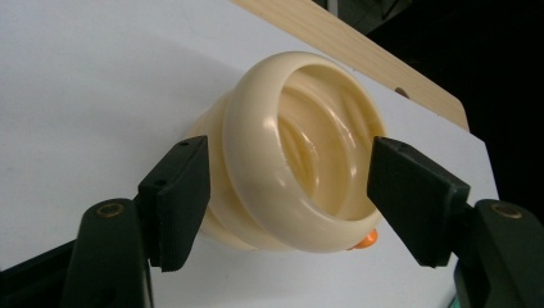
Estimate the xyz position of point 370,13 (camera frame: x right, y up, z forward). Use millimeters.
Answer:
(626, 899, 1767)

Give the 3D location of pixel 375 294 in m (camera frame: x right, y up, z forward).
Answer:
(0.098, -0.133, 0.263)

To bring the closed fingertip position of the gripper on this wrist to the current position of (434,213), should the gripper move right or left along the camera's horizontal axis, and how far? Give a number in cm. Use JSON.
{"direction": "right", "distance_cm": 3.6}

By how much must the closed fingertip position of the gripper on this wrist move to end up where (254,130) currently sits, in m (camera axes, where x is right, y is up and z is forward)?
(-0.017, 0.012, 0.003)

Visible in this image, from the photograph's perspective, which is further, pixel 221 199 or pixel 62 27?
pixel 62 27

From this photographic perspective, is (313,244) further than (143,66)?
No

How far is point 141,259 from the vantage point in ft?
0.179

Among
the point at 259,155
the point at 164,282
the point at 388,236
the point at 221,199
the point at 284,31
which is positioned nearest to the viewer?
the point at 259,155

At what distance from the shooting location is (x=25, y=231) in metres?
0.136

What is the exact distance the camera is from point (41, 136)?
0.492ft

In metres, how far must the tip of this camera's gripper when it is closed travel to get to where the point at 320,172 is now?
0.082

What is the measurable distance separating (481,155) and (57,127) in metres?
0.632

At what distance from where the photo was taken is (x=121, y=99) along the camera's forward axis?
178 mm

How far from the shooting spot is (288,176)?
11.4cm

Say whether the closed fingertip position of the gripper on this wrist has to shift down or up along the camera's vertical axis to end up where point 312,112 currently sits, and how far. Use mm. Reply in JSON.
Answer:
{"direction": "up", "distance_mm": 29}

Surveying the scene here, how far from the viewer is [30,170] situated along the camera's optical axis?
14.3 centimetres

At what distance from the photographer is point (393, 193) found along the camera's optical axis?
3.76 inches

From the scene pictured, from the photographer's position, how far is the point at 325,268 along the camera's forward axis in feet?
0.777

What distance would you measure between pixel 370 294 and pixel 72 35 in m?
0.311

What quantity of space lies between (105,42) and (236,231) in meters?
0.150

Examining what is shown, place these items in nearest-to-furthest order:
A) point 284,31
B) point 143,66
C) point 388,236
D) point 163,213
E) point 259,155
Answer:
point 163,213 < point 259,155 < point 143,66 < point 388,236 < point 284,31

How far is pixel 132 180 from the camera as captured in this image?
6.70 inches

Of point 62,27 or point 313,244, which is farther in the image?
point 62,27

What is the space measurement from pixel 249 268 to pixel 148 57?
167 mm

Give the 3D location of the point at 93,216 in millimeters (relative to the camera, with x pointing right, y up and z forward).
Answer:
(-43, -15, 66)

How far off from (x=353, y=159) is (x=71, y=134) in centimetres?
16.8

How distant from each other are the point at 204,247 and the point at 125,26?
0.530ft
